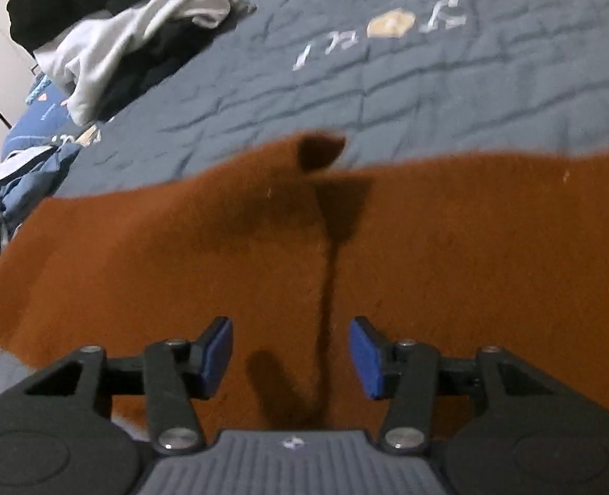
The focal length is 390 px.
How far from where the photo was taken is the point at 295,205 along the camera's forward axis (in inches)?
8.03

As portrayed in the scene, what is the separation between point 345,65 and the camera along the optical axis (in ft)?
1.146

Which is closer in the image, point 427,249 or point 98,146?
point 427,249

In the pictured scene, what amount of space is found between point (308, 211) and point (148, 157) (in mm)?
274

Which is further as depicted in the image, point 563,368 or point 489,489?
point 563,368

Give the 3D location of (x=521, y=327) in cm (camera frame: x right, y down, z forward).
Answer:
(8.8, 3.3, 13.6)

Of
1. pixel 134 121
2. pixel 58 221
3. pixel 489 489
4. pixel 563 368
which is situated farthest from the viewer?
pixel 134 121

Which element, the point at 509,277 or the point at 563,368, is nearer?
the point at 563,368

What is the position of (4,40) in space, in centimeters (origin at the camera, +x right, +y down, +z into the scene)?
(-172.4, -118.2, 147.5)

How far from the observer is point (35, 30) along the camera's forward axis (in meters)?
0.560

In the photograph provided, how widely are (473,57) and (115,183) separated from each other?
38.7 cm

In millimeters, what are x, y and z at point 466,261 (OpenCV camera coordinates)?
(74, 7, 165)

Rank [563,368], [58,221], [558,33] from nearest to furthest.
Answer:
[563,368]
[558,33]
[58,221]

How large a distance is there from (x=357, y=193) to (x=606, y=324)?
0.477ft

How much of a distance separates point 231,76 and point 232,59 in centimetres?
6.5

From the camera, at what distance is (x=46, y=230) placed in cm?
33.8

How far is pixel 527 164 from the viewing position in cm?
18.0

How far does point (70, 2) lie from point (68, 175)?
0.381 m

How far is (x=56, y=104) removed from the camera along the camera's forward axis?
845 mm

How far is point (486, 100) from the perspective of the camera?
0.244 meters

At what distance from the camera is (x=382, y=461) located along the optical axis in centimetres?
5.3

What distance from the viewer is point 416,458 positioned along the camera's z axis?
0.053 meters

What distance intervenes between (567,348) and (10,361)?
0.436 metres
